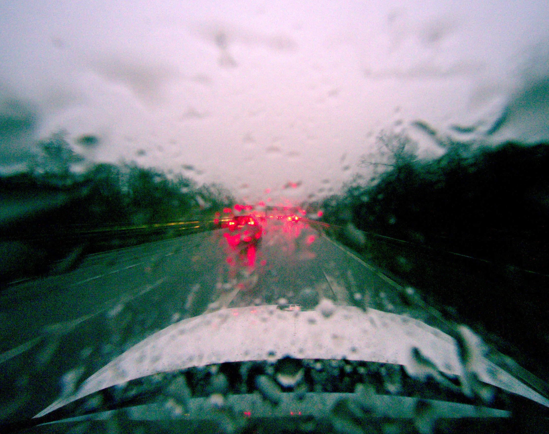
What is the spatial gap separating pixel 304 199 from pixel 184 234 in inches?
1814

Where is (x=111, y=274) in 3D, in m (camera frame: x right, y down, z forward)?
(-4.33, 1.53, 6.80)

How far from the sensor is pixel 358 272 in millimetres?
6199

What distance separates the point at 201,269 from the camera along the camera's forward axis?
684 cm

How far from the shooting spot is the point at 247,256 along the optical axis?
14780 millimetres

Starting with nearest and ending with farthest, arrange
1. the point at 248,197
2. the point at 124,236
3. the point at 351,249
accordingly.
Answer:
the point at 351,249 < the point at 124,236 < the point at 248,197

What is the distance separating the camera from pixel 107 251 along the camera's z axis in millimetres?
11453

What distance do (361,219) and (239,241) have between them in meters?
26.5

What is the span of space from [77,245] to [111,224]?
9.76ft

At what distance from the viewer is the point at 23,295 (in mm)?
5286

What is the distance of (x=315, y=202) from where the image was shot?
62.9 meters

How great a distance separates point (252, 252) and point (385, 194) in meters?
11.3

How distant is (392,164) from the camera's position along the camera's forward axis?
692 inches

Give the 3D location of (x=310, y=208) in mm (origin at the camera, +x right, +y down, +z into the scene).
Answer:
(10007, -2328, 63176)

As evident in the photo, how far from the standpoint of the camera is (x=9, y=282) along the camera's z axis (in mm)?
6295

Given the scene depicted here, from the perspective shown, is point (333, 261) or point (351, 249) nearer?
point (333, 261)

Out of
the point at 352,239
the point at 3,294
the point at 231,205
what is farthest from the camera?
the point at 231,205

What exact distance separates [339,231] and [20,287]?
18.1 m

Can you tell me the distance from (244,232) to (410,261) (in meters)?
10.00

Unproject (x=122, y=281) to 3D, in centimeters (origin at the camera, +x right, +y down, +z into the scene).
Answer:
(-359, 151, 605)

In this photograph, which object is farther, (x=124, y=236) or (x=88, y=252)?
(x=124, y=236)

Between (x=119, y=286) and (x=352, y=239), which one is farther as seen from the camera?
(x=352, y=239)

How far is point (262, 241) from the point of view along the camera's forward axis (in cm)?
1485
